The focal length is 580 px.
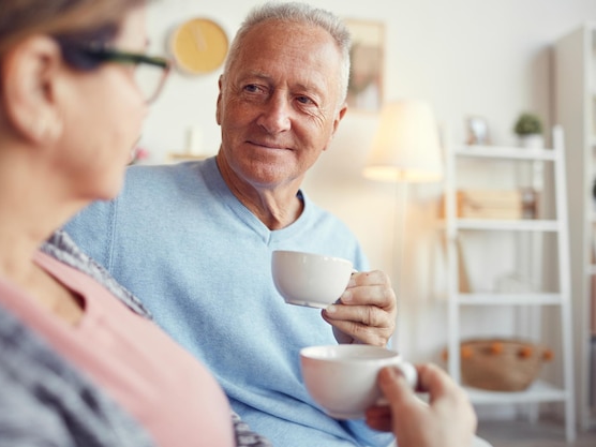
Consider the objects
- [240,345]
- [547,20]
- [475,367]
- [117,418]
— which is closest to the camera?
[117,418]

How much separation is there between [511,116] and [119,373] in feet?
11.5

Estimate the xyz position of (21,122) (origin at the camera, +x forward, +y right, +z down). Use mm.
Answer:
(464, -219, -80)

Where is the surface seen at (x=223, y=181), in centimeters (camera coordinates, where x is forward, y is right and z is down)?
(126, -16, -9)

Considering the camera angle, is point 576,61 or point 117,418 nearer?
point 117,418

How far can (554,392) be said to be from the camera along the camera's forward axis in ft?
10.2

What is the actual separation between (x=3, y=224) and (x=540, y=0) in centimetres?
387

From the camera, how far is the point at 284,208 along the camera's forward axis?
132 cm

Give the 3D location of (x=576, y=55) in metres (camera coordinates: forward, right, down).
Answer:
(3.40, 1.64, -0.99)

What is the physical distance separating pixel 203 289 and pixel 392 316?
0.37 meters

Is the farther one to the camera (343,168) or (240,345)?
(343,168)

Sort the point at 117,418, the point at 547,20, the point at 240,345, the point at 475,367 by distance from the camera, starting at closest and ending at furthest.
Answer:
the point at 117,418 → the point at 240,345 → the point at 475,367 → the point at 547,20

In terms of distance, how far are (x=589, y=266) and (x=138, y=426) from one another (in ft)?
10.8

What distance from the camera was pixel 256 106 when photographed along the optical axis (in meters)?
1.27

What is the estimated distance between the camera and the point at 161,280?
1130 mm

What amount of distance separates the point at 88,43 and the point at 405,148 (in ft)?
8.40

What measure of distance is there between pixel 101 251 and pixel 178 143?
2.15 metres

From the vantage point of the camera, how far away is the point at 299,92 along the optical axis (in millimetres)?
1284

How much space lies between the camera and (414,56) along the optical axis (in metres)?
3.48

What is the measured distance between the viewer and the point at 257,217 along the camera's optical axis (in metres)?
1.28

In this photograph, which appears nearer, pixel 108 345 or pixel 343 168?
pixel 108 345

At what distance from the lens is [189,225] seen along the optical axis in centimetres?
118

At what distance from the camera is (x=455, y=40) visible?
3531 millimetres
